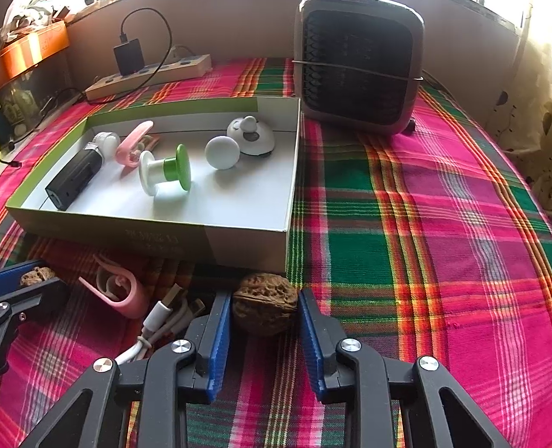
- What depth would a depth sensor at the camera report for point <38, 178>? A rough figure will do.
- Approximately 170 mm.
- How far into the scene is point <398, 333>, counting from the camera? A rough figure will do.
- Approximately 114 mm.
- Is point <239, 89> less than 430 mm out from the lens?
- Yep.
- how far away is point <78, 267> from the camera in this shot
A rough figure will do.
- Approximately 140 mm.
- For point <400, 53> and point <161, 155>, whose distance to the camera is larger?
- Point <161, 155>.
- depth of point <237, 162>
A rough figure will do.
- Approximately 201 mm.
